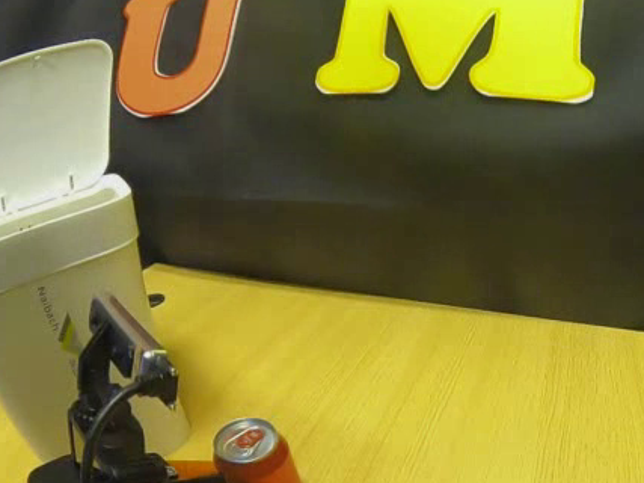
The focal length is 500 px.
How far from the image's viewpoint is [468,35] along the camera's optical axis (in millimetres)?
517

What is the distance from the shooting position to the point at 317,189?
68.9cm

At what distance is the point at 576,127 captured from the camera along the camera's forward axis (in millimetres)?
488

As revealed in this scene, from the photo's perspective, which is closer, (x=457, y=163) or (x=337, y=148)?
(x=457, y=163)

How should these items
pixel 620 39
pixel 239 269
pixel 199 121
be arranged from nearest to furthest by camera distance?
pixel 620 39, pixel 199 121, pixel 239 269

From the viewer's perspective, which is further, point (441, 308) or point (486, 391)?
point (441, 308)

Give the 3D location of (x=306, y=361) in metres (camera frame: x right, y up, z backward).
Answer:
(-0.024, -0.167, -0.603)

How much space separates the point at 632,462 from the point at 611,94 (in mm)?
459

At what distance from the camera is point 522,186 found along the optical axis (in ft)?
1.807

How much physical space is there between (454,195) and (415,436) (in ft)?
1.101

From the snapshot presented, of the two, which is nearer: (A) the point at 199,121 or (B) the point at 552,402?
(B) the point at 552,402

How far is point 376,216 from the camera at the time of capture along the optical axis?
664 millimetres

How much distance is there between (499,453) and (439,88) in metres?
0.470

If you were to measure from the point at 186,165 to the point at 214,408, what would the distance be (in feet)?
1.442

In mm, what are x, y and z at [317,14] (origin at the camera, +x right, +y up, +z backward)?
(-44, 350, -607)

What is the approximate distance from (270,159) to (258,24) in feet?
0.765

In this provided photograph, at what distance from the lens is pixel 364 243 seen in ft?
2.276

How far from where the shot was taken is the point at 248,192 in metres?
0.744

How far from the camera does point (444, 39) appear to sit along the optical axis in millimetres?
533

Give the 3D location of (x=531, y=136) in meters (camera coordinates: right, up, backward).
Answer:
(0.231, 0.146, -0.519)

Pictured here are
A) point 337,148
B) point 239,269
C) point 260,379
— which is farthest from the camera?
point 239,269

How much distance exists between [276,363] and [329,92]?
39.3cm

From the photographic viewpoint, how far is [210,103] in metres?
0.723
